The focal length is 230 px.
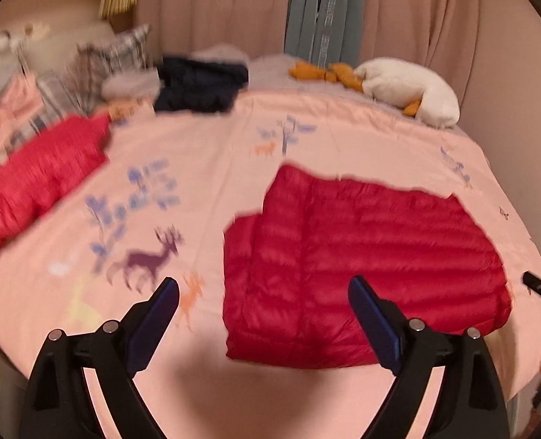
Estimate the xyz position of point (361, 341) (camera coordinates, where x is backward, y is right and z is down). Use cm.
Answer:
(-18.0, 8.5, 11.3)

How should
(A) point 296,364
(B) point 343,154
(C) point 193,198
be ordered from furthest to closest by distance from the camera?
1. (B) point 343,154
2. (C) point 193,198
3. (A) point 296,364

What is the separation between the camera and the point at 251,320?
0.624 ft

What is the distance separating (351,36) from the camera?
982 millimetres

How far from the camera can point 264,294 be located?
204 mm

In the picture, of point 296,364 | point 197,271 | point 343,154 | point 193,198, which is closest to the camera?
point 296,364

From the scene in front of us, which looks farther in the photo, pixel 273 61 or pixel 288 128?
pixel 273 61

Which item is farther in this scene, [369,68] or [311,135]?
[369,68]

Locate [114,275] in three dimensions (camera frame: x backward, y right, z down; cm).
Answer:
(-25.6, -21.4, 7.9)

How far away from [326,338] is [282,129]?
54.2 cm

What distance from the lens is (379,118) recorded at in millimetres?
655

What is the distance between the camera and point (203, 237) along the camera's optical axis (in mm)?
323

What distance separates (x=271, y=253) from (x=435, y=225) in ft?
0.739

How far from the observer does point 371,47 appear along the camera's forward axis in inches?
39.58

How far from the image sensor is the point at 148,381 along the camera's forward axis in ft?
0.563

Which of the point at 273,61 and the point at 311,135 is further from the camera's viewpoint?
the point at 273,61

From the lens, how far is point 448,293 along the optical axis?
0.621 ft

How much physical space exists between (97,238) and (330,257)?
35.0 centimetres

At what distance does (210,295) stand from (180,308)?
1.62 inches

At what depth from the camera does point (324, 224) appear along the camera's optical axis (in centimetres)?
25.5

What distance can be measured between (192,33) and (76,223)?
1393mm

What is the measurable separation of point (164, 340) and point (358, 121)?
0.758 meters

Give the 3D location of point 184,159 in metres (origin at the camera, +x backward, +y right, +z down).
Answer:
(-0.461, -0.185, -0.130)
